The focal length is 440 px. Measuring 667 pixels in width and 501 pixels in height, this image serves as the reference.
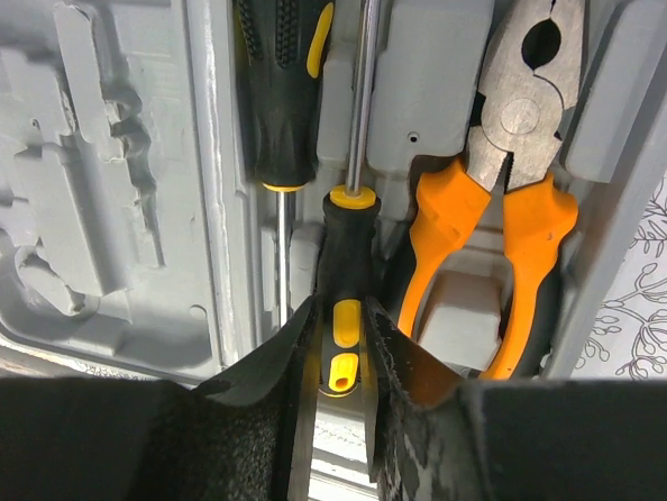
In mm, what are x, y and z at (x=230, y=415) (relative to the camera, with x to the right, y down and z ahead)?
(-10, 16, 44)

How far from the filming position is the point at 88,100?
144mm

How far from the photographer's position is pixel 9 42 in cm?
14.6

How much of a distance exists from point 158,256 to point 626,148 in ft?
0.548

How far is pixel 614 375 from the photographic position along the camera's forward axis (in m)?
0.169

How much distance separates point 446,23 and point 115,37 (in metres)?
0.100

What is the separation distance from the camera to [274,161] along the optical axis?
5.26 inches

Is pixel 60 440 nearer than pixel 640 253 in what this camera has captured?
Yes

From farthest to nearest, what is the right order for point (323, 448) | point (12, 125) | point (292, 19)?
1. point (323, 448)
2. point (12, 125)
3. point (292, 19)

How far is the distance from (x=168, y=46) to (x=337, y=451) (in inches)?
8.07

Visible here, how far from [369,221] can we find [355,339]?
0.143ft

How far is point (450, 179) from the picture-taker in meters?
0.124

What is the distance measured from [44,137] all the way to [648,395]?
192 mm

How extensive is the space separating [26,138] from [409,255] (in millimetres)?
149

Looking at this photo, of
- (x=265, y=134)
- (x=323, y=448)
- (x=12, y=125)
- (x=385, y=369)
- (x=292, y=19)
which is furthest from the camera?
(x=323, y=448)

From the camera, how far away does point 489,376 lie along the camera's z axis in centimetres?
15.7

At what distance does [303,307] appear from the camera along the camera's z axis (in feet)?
0.422

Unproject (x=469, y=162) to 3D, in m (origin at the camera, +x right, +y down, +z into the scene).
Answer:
(0.038, -0.024, 0.121)

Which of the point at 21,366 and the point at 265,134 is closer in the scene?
the point at 265,134

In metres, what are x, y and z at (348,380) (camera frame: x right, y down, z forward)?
(0.006, 0.049, 0.167)

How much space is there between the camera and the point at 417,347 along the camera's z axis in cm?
9.6

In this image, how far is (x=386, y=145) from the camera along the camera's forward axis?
12.7cm

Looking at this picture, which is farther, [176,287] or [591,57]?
[176,287]
